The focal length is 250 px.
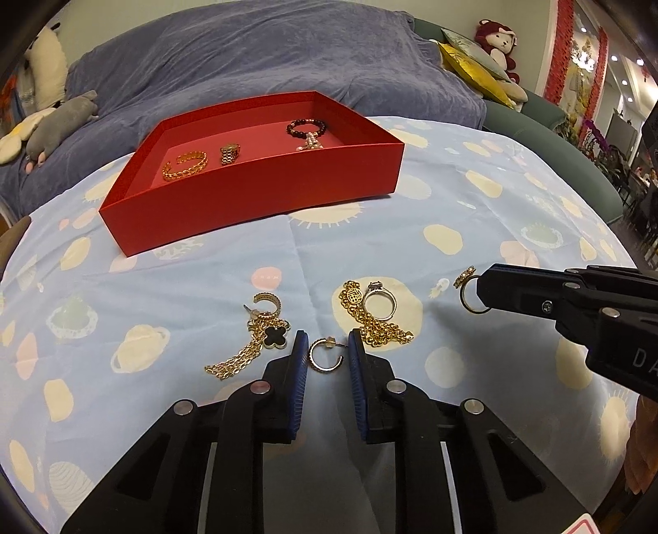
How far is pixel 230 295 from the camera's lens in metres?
0.143

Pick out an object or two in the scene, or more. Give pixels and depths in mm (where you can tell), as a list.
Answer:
- gold bangle (185, 164)
- small gold hoop earring (324, 356)
- red box (255, 214): 181 mm
- black clover necklace (274, 336)
- gold chain (380, 330)
- dark bead bracelet (306, 129)

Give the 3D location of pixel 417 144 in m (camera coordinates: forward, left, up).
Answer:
(0.315, -0.124, 0.189)

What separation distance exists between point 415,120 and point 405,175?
0.838 feet

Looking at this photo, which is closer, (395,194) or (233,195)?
(233,195)

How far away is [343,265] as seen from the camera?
16.3 cm

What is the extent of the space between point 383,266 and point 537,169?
0.489 metres

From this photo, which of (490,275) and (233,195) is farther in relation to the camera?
(233,195)

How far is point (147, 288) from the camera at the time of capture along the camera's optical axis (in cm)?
14.0

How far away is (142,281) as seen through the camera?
0.143 m

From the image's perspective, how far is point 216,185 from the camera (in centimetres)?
15.0

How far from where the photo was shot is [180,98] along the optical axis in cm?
56.5

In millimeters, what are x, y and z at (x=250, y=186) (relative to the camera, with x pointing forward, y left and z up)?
(161, 55, 62)

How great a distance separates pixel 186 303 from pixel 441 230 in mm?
194

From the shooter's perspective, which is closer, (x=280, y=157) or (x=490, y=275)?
(x=490, y=275)

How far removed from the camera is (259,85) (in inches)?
24.19

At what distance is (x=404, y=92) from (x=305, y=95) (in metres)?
0.663

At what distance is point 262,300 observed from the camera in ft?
0.469
